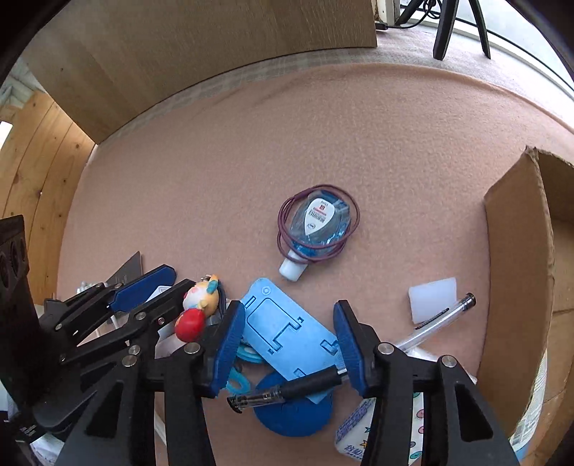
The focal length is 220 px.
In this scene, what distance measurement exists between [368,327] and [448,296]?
46 mm

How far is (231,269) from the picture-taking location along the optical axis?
0.443 feet

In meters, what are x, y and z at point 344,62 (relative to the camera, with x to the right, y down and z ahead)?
(0.053, -0.176, 0.149)

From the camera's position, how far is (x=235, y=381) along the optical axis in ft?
0.380

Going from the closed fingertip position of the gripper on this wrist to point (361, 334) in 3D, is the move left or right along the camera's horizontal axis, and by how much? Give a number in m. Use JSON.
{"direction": "right", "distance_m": 0.030}

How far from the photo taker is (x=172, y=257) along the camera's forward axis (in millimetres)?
152

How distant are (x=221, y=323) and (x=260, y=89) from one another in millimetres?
197

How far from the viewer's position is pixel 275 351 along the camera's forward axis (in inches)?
4.15

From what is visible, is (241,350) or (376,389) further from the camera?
(241,350)

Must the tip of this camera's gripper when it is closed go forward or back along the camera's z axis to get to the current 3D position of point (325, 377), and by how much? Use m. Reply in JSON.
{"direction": "back", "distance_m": 0.042}

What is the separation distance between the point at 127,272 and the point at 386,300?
20.7cm

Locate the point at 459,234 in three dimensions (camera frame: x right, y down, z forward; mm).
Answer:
(100, -8, 100)

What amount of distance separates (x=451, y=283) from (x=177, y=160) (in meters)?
0.226

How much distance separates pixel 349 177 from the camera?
12.6 centimetres

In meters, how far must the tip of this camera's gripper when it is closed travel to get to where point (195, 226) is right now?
0.089

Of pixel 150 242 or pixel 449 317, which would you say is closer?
pixel 449 317

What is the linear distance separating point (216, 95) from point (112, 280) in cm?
22.1

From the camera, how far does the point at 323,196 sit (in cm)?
11.8

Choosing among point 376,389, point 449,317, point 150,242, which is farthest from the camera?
point 150,242

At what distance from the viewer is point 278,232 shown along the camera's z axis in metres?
0.129

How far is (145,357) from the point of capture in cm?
7.1

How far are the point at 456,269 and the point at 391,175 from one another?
0.222 feet

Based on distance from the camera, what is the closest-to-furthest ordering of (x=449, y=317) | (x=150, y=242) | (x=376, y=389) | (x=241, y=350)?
(x=376, y=389) → (x=449, y=317) → (x=241, y=350) → (x=150, y=242)

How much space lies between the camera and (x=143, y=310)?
0.320 ft

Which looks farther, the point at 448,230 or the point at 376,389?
the point at 448,230

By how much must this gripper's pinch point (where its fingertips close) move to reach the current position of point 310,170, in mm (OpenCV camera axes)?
(13, -86, 5)

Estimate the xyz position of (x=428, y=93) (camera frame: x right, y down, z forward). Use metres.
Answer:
(0.116, -0.128, 0.121)
